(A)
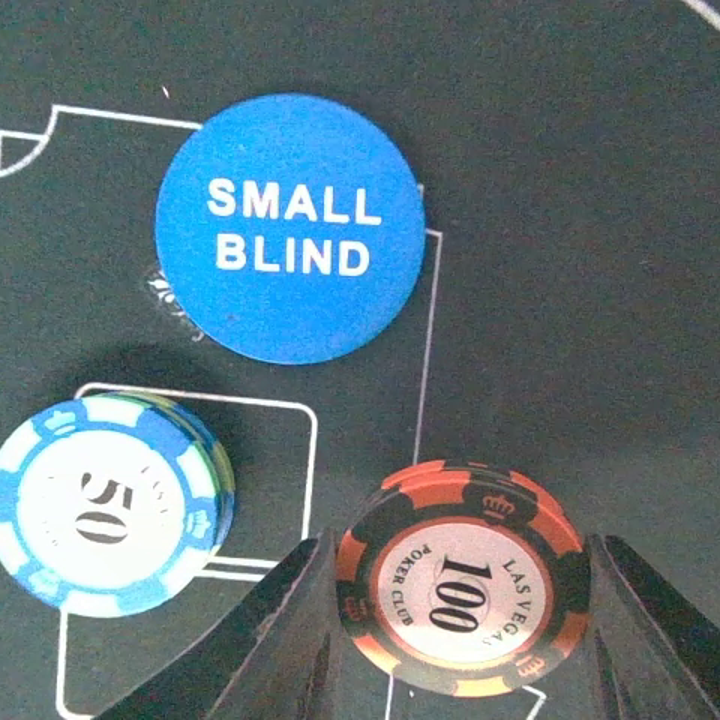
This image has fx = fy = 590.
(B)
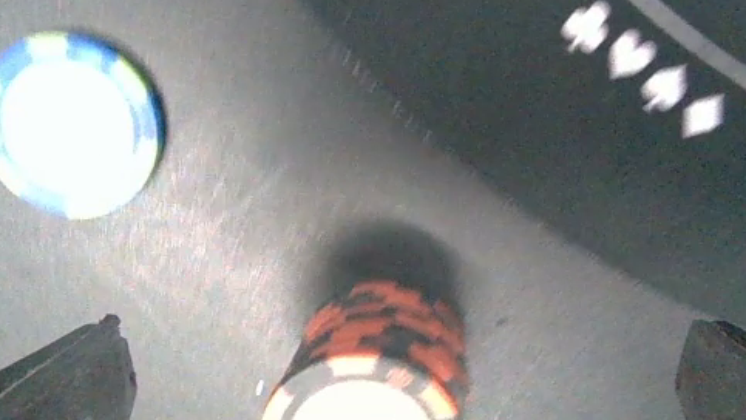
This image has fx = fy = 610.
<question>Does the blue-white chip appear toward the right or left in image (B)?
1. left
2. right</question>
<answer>1. left</answer>
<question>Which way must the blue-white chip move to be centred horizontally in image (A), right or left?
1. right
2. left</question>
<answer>1. right</answer>
